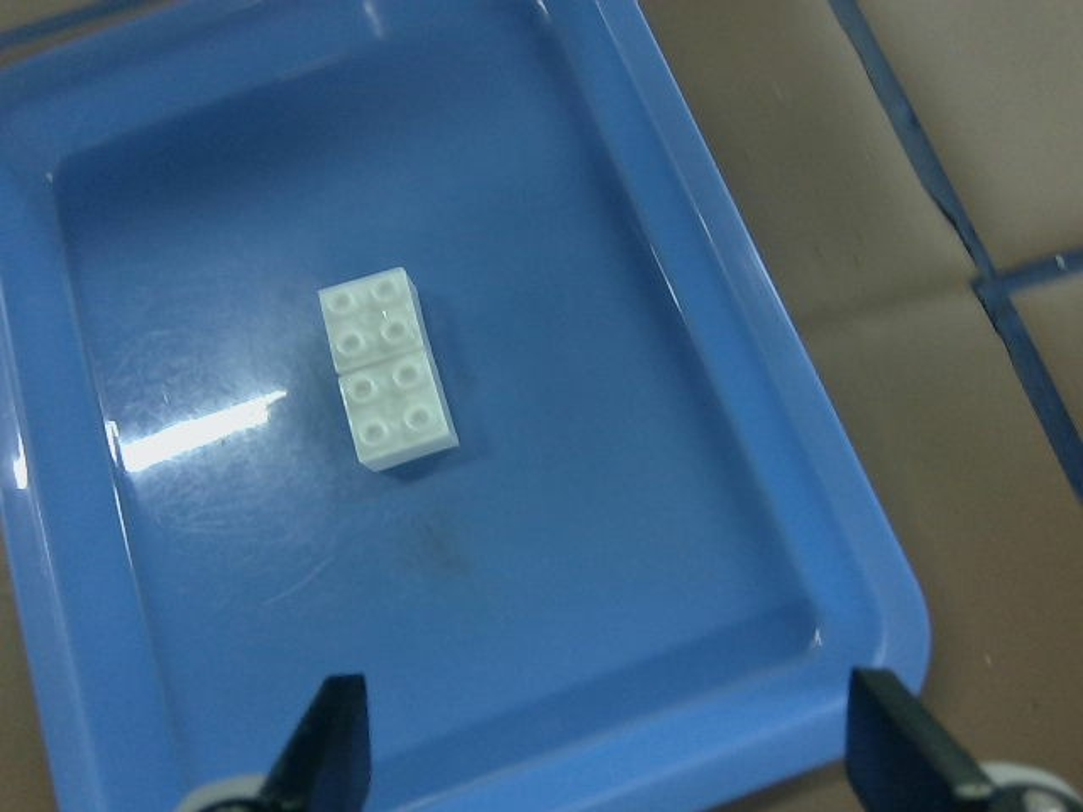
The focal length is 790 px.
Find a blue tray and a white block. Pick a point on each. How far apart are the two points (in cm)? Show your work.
Blue tray: at (611, 604), depth ≈ 26.3 cm
White block: at (381, 354), depth ≈ 27.0 cm
Offset across the image ≈ 11.5 cm
Depth offset = 27.0 − 26.3 = 0.7 cm
Total distance = √(offset across the image² + depth offset²) = √(11.5² + 0.7²) = 11.5 cm
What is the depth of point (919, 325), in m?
0.28
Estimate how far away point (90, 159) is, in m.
0.33
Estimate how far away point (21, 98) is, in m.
0.30
